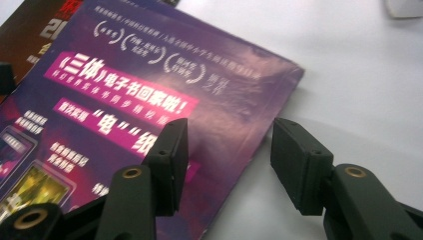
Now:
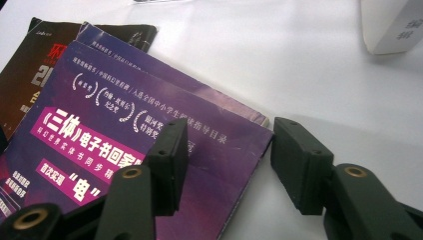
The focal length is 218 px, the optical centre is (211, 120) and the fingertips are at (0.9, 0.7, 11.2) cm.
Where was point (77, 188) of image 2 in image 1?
[102, 123]
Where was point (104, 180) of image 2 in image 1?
[132, 115]
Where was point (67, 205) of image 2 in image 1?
[90, 139]
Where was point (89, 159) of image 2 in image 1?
[115, 97]
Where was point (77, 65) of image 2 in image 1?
[99, 13]
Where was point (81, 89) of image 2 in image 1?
[104, 36]
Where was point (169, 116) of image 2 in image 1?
[202, 58]
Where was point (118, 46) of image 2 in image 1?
[146, 0]
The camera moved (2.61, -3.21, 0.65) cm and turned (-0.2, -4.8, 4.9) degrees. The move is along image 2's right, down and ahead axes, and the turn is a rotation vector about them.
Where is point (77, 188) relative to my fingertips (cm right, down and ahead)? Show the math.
Match in image 1: (102, 123)
Lens distortion: small
With the camera's turn undone = (102, 123) rotated by (0.2, 4.8, -4.9) degrees = (125, 130)
Disparity in y = 130 - 188 = -58 px
Pixels from centre = 130 - 120 = 10 px
Depth = (focal length * move down - pixels from centre * move ahead) / disparity = (218 * (-3.21) - 10 * 0.65) / (-58) = (-699.78 - 6.5) / (-58) = -706.28 / (-58) = 12.2 cm
Right of the camera = (x - centre x) * depth / focal length = (77 - 211) * 12.2 / 218 = -7.5 cm
Down from the camera = (y - centre y) * depth / focal length = (188 - 120) * 12.2 / 218 = 3.8 cm
From the fingertips = (right, down, depth) - fingertips = (-7.5, 3.8, 12.2) - (0.9, 0.7, 11.2) = (-8.4, 3.1, 1.0) cm
Between the fingers? no
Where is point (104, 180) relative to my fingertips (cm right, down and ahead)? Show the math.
Match in image 1: (132, 115)
Lens distortion: small
With the camera's turn undone = (132, 115) rotated by (0.2, 4.8, -4.9) degrees = (152, 120)
Disparity in y = 120 - 180 = -60 px
Pixels from centre = 120 - 120 = 0 px
Depth = (focal length * move down - pixels from centre * move ahead) / disparity = (218 * (-3.21) - 0 * 0.65) / (-60) = (-699.78 - 0) / (-60) = -699.78 / (-60) = 11.7 cm
Right of the camera = (x - centre x) * depth / focal length = (104 - 211) * 11.7 / 218 = -5.7 cm
Down from the camera = (y - centre y) * depth / focal length = (180 - 120) * 11.7 / 218 = 3.2 cm
From the fingertips = (right, down, depth) - fingertips = (-5.7, 3.2, 11.7) - (0.9, 0.7, 11.2) = (-6.6, 2.5, 0.5) cm
Between the fingers? no
